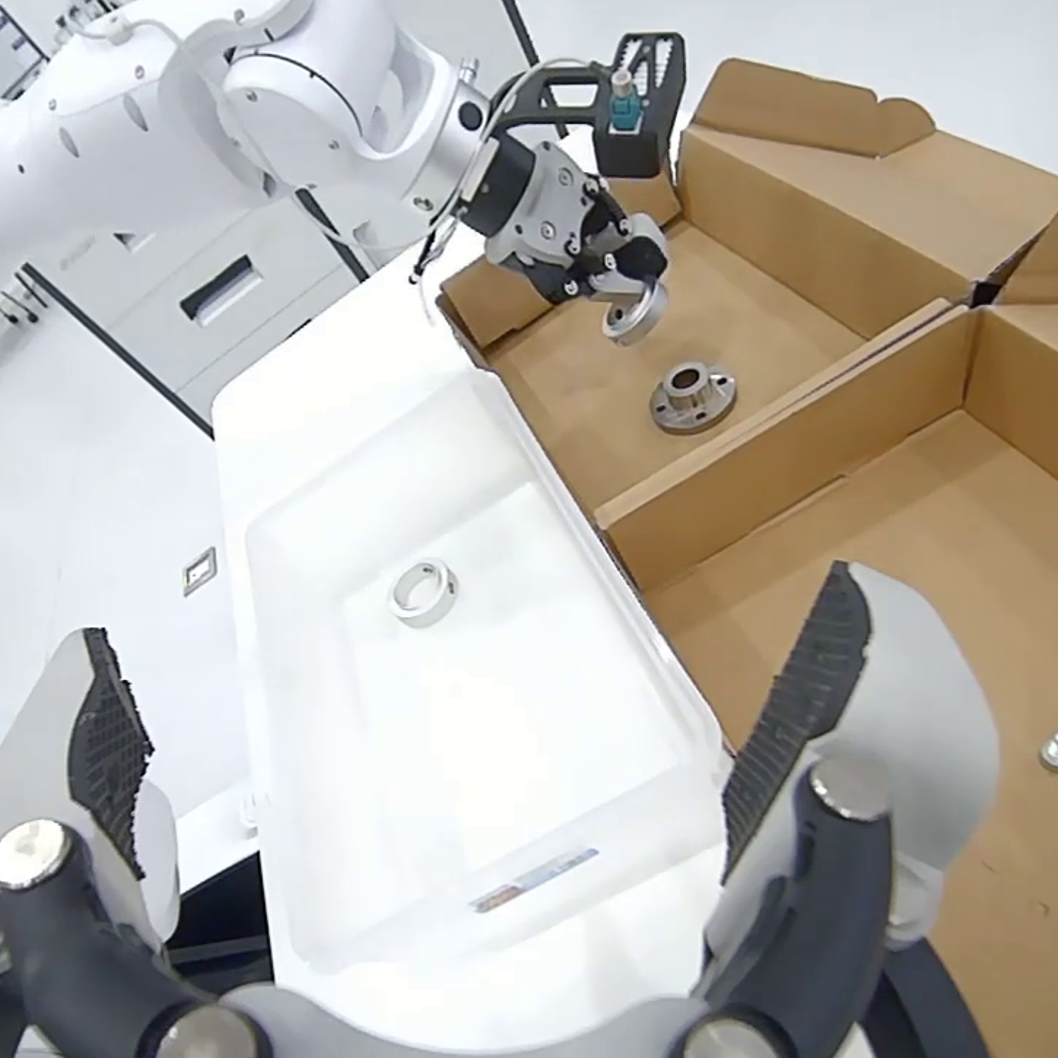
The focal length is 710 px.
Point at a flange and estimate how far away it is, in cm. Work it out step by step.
Pixel: (692, 397)
Edge pixels: (662, 430), (723, 369)
Size in pixels = sqrt((723 - 662)^2 + (430 - 369)^2) = 86 px
Actual size ≈ 5.7 cm
Distance from the camera = focal length * actual size / size in pixels = 710 * 5.7 / 86 = 47.1 cm
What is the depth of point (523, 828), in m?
0.373
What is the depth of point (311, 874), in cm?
32.7
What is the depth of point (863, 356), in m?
0.343
